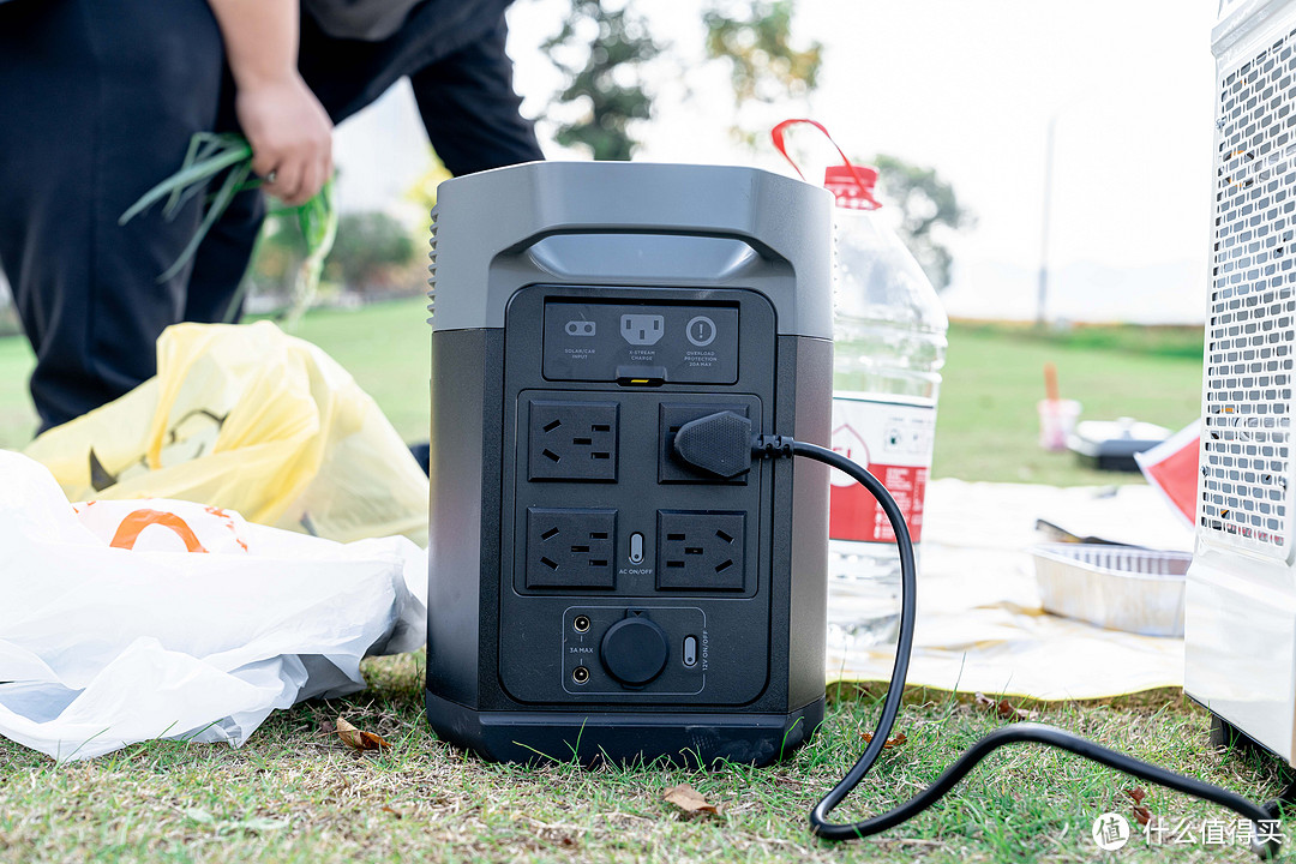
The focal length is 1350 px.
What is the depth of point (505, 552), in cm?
65.8
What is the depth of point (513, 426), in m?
0.658
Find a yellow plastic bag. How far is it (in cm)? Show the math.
Position in the image: (246, 438)
Edge pixels: (33, 442), (418, 466)
Apparent size = sqrt((418 - 33)^2 + (466 - 442)^2) = 386 px
Real size: about 26.1 cm
Distance = focal length * real size / apparent size = 1350 * 26.1 / 386 = 91.3 cm
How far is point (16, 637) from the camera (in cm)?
67.8
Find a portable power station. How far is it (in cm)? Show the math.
Position in the image: (603, 478)
Edge pixels: (624, 759), (629, 167)
Apparent size = sqrt((629 - 624)^2 + (759 - 167)^2) = 592 px
Real size: about 28.9 cm
Distance = focal length * real size / apparent size = 1350 * 28.9 / 592 = 65.9 cm
